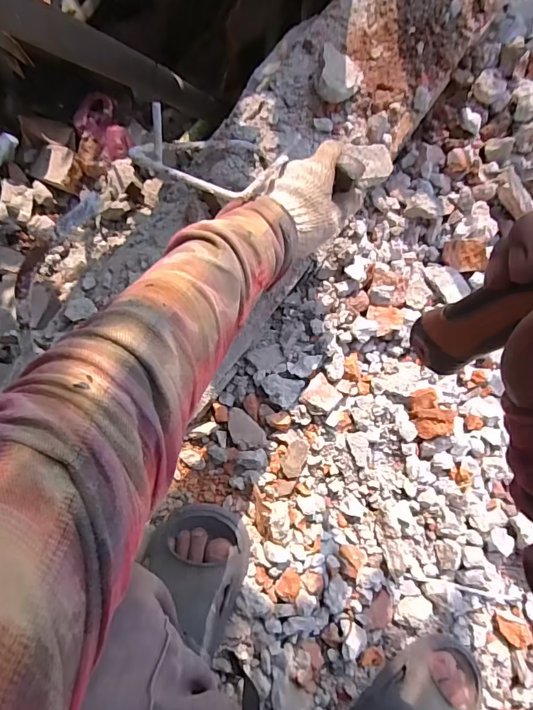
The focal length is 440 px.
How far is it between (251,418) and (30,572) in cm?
40.3

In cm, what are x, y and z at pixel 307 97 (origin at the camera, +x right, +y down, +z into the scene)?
(5.1, -32.1, 54.8)

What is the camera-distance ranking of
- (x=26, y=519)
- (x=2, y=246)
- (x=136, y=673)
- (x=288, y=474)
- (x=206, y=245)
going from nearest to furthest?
1. (x=26, y=519)
2. (x=136, y=673)
3. (x=206, y=245)
4. (x=288, y=474)
5. (x=2, y=246)

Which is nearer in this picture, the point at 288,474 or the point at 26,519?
the point at 26,519

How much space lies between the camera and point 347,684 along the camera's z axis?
0.51 metres

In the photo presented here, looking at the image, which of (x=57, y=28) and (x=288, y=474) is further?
(x=57, y=28)

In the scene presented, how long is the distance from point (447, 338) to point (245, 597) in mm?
381

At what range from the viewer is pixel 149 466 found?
19.7cm

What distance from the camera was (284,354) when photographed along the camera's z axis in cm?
54.2

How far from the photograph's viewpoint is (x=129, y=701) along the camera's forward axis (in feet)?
0.52

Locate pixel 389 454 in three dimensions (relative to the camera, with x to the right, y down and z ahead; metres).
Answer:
(0.152, 0.123, 0.544)

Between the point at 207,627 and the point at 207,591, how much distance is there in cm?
3.3

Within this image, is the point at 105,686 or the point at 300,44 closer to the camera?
the point at 105,686

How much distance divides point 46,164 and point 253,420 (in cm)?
92.0

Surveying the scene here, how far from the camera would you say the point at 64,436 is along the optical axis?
0.17 metres

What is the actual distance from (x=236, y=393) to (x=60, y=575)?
410 millimetres

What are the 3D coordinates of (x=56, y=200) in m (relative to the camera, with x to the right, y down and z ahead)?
(-0.512, -0.377, 1.073)

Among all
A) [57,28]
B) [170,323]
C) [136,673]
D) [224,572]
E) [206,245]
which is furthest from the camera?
[57,28]

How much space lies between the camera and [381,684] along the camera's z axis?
0.51 meters

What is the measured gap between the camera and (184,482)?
519mm

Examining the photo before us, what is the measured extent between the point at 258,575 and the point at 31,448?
408mm

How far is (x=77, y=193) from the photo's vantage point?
106.5 cm

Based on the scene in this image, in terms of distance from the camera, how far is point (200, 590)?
451mm
